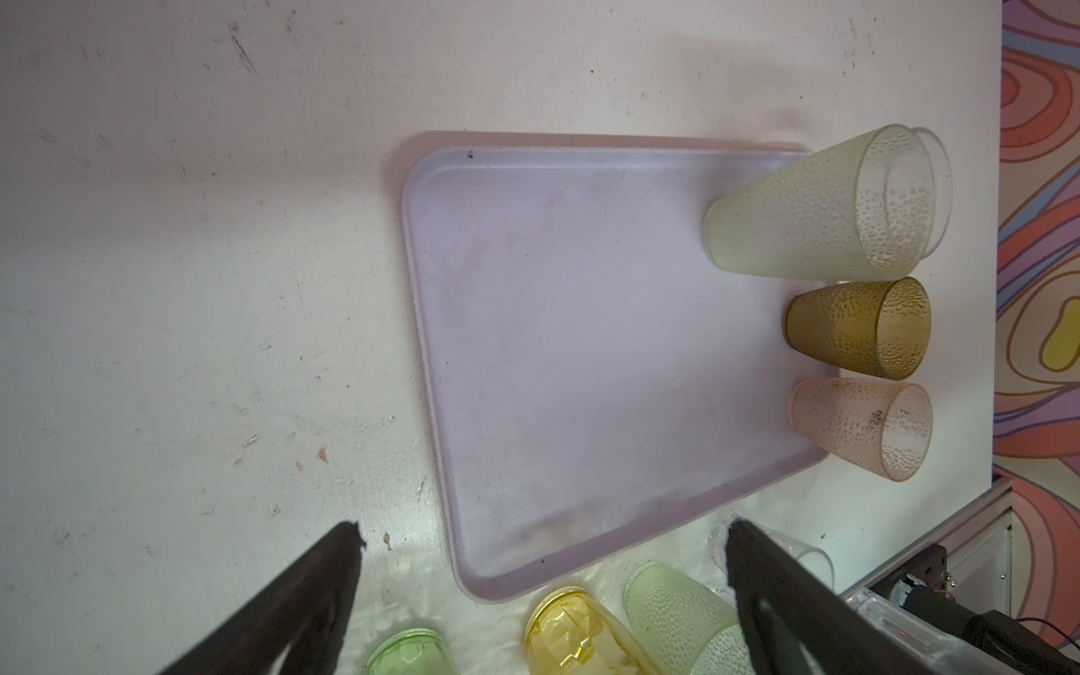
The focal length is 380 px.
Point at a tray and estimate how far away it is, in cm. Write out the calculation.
Pixel: (613, 371)
Opposite edges: (597, 148), (653, 535)
Size in the image = √((653 - 597)² + (535 - 148)²) = 391 px
Physical size ≈ 27.4 cm
Distance = focal length × physical size / size in the image = 380 × 27.4 / 391 = 26.6 cm
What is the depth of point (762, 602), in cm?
8.2
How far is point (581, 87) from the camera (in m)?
0.256
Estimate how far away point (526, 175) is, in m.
0.243
